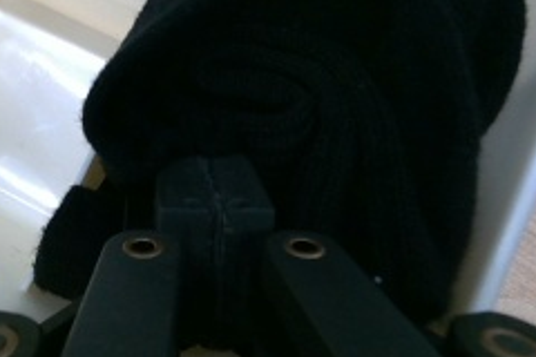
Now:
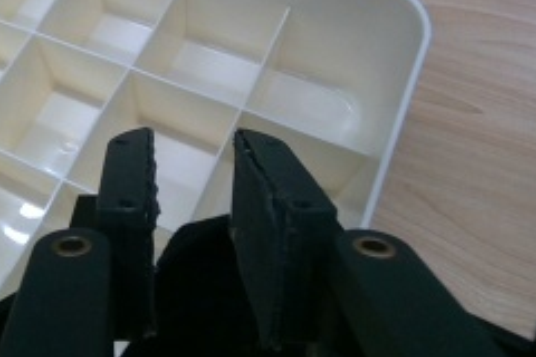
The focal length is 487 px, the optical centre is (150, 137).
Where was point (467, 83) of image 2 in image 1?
out of view
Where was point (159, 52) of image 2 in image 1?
out of view
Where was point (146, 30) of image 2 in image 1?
out of view
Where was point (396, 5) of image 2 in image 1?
out of view
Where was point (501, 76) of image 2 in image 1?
out of view
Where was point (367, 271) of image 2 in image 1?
on the gripper
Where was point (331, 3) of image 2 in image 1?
out of view
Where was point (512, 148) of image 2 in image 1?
out of view
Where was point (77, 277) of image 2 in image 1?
on the gripper
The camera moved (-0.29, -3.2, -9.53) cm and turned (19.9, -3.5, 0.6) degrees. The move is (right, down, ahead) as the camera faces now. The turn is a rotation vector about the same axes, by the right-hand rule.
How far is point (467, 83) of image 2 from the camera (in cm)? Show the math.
In image 1: out of view, so can't triangulate
Estimated depth ≈ 26.5 cm
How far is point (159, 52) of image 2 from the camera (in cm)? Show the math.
In image 1: out of view, so can't triangulate
Estimated depth ≈ 26.2 cm
